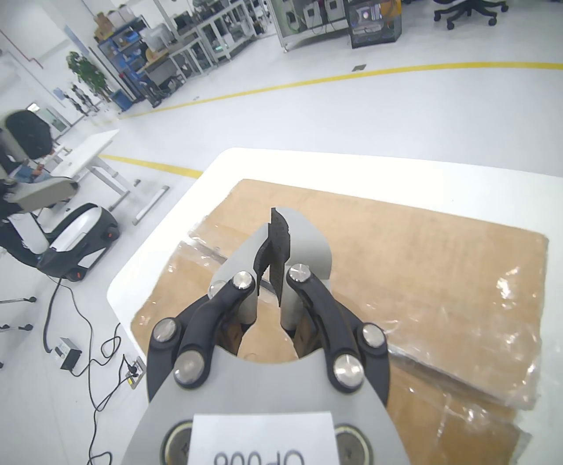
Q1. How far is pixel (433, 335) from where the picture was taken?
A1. The camera is 4.9 in from pixel (433, 335).

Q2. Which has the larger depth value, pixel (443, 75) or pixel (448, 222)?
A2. Probably pixel (443, 75).

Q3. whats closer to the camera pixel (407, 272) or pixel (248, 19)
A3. It's pixel (407, 272).

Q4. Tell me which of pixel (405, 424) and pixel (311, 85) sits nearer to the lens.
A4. Pixel (405, 424) is nearer.

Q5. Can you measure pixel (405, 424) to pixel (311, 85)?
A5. approx 99.6 in

